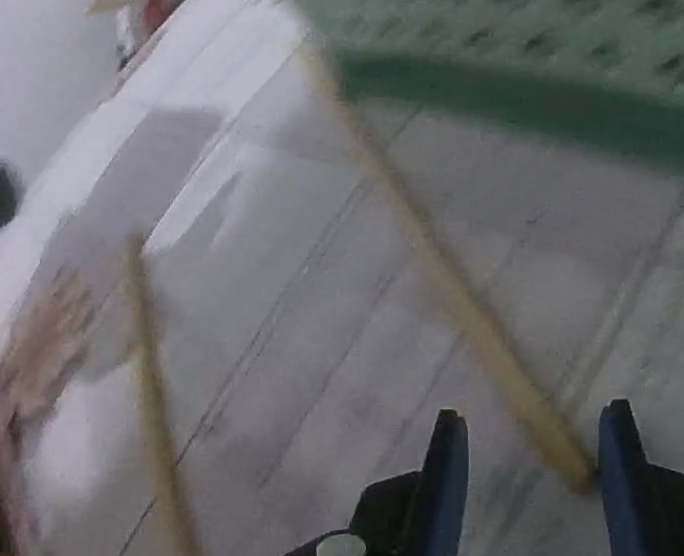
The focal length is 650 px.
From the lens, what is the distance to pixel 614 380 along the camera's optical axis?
12.6 cm

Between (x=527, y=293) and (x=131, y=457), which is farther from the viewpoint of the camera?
(x=131, y=457)

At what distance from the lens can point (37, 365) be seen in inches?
10.92

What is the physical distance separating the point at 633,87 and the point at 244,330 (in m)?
0.133

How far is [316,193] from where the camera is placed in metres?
0.217

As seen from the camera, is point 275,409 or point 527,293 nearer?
point 527,293

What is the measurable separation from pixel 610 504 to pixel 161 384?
0.520 feet

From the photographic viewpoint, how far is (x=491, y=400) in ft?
0.463

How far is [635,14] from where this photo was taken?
0.364 feet

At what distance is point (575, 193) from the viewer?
15.6 centimetres

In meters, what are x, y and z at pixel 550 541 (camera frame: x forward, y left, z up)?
(0.117, -0.039, -0.054)

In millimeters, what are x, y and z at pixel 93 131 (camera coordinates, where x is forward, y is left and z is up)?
(392, 166, 91)

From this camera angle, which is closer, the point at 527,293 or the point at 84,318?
the point at 527,293

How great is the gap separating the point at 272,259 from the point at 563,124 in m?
0.102

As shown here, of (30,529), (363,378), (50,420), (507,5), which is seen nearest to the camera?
(507,5)

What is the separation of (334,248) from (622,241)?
0.088 m

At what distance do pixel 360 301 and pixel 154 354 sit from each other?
0.291 feet

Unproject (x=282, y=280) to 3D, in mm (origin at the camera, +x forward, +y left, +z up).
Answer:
(204, 19, -1)

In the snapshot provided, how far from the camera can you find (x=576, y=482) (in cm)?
12.0

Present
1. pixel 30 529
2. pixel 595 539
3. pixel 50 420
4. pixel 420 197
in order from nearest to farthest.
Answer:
1. pixel 595 539
2. pixel 420 197
3. pixel 30 529
4. pixel 50 420

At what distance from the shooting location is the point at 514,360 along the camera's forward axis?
143 millimetres

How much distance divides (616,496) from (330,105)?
0.186m

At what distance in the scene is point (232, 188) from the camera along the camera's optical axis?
0.250m
